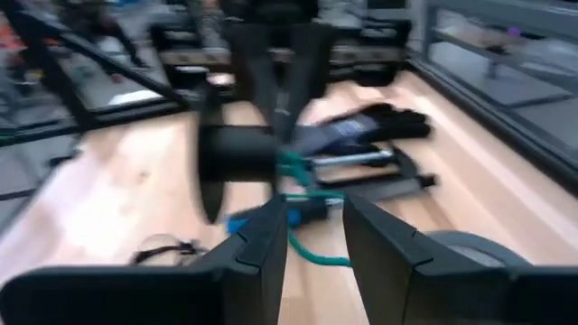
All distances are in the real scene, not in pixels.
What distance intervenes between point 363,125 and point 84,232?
0.431m

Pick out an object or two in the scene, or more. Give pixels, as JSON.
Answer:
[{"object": "teal cord", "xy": [293, 167]}]

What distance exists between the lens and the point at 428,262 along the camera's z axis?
2.36 inches

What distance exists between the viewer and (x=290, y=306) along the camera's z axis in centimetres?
27.2

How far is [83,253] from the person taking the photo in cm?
36.2

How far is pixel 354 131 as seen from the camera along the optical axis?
0.454 m

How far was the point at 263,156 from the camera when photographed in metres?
0.147

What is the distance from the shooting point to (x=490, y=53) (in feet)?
4.993

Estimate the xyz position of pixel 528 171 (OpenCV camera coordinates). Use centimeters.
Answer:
(30.1, 1.3, 36.1)

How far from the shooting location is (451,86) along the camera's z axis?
0.544m

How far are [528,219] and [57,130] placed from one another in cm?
85.0

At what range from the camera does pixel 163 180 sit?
1.520ft

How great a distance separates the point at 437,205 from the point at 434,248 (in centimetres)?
31.2

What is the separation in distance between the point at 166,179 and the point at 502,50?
1.763m

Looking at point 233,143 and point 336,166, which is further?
point 336,166

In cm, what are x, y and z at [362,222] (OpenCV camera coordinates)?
(2.2, 1.8, 8.6)

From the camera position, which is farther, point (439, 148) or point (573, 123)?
point (573, 123)

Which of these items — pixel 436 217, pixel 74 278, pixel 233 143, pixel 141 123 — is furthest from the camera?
pixel 141 123
